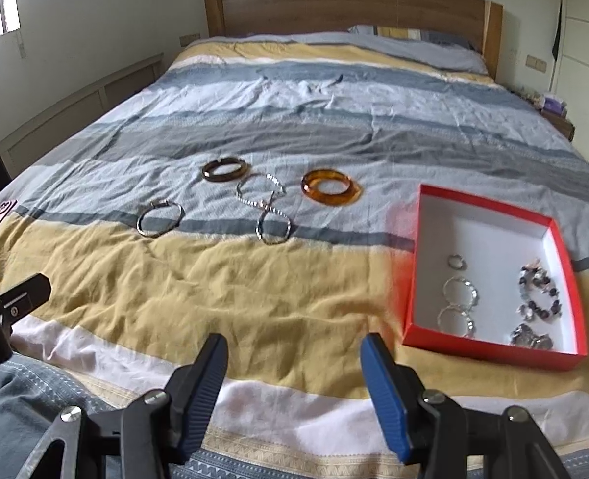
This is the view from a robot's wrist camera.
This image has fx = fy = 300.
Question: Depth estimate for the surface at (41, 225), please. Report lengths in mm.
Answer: The surface at (41, 225) sits about 405 mm away.

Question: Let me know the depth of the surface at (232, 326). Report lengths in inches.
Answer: It's 9.8 in away.

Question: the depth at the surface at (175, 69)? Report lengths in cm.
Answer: Its depth is about 124.7 cm.

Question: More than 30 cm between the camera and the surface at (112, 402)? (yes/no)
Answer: no

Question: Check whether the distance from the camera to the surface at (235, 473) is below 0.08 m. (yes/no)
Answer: no

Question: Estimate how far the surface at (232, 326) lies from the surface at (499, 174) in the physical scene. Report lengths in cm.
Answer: Approximately 49.3 cm.

